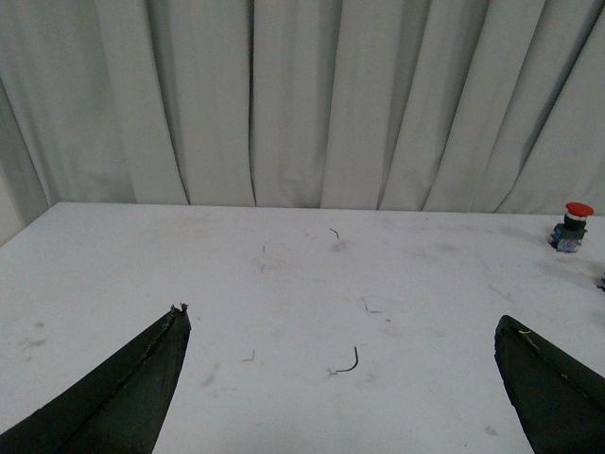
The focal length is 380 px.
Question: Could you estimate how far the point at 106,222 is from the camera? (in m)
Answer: roughly 0.638 meters

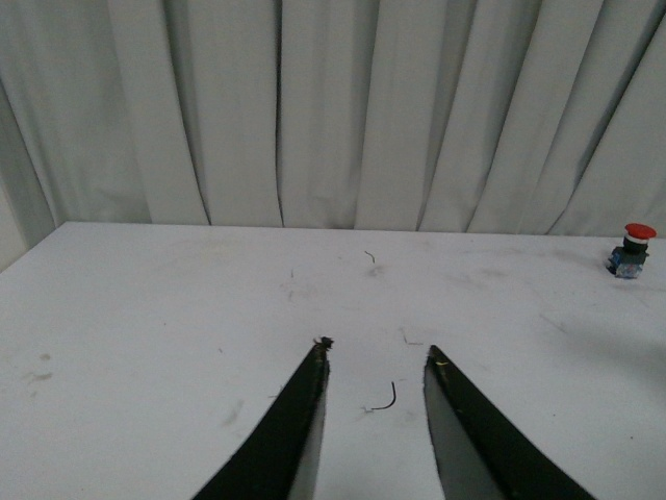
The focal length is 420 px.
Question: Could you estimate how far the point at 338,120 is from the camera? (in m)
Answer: roughly 0.587 meters

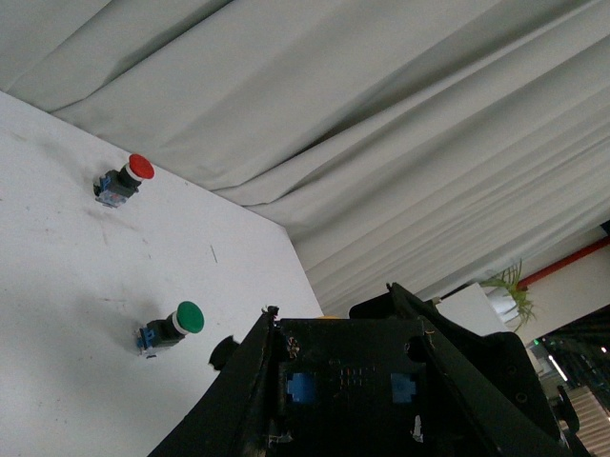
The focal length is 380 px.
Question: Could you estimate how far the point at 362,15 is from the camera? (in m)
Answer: roughly 0.527 meters

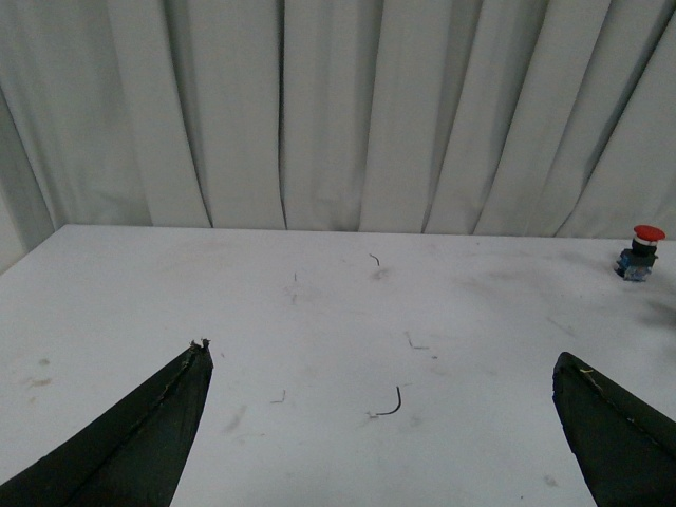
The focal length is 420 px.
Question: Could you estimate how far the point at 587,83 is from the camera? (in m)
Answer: roughly 0.558 meters

